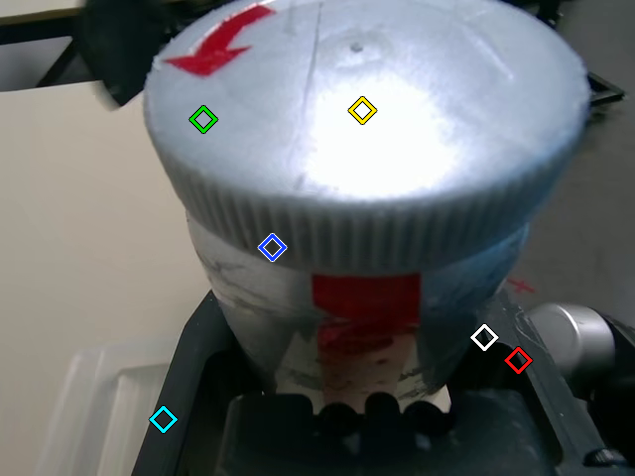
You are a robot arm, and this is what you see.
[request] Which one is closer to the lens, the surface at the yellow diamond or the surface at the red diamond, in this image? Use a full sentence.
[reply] Of the surface at the yellow diamond and the surface at the red diamond, the lower depth value goes to the surface at the yellow diamond.
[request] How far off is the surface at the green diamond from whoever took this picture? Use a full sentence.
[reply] The range from the camera to the surface at the green diamond is 0.051 meters.
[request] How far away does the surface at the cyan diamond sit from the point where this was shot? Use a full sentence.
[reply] The surface at the cyan diamond lies at roughly 0.069 meters from the camera.
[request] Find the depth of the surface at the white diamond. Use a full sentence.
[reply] The surface at the white diamond appears at a camera distance of 0.082 meters.
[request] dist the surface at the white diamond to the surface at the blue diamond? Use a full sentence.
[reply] Taking depth into account, the surface at the white diamond and the surface at the blue diamond are 0.055 meters apart.
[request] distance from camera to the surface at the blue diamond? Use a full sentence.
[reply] The distance between the camera and the surface at the blue diamond comes out to 0.051 meters.
